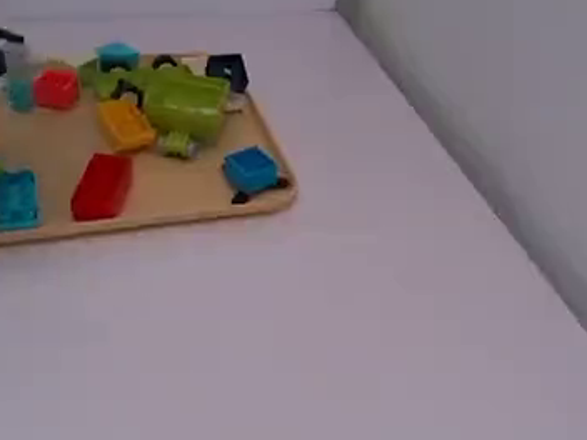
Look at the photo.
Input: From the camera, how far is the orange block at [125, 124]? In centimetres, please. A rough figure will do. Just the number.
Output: 57
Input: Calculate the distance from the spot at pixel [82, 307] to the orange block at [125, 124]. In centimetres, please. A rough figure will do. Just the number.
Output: 20
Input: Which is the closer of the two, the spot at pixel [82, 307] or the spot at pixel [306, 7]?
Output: spot at pixel [82, 307]
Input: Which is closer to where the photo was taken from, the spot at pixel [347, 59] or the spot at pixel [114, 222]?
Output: spot at pixel [114, 222]
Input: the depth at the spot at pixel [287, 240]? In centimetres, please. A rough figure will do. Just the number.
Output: 52
